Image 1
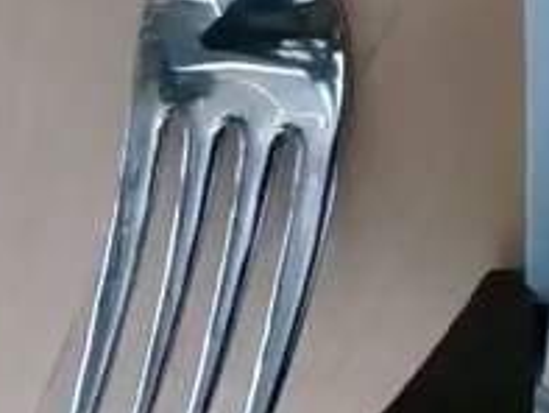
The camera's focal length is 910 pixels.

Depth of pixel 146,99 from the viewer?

108 millimetres, roughly.

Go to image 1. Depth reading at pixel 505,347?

80 millimetres, roughly.

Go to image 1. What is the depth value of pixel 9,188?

119 millimetres.

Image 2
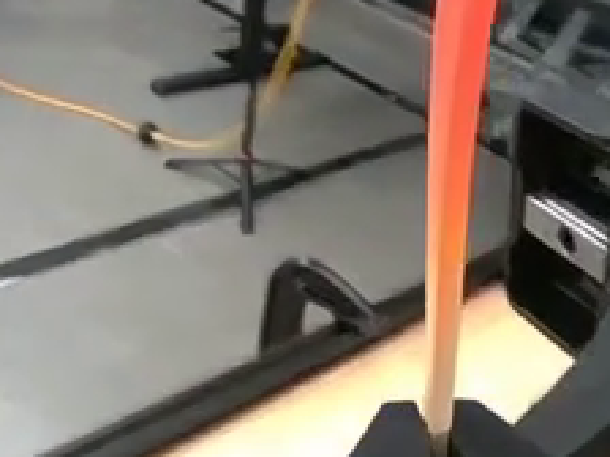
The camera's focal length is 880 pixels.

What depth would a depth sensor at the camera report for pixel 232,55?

About 3452 millimetres from the camera.

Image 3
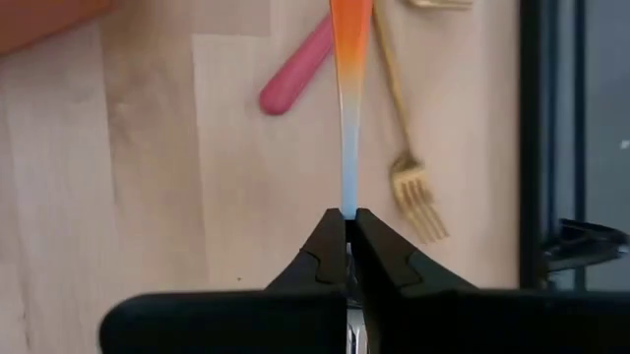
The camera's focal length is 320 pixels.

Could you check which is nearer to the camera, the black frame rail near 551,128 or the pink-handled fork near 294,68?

Closer: the pink-handled fork

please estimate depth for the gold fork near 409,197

Roughly 233 millimetres from the viewpoint.

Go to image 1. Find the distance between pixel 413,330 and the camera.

It's about 109 millimetres away.

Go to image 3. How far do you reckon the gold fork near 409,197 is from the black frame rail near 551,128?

Roughly 133 millimetres in a straight line.

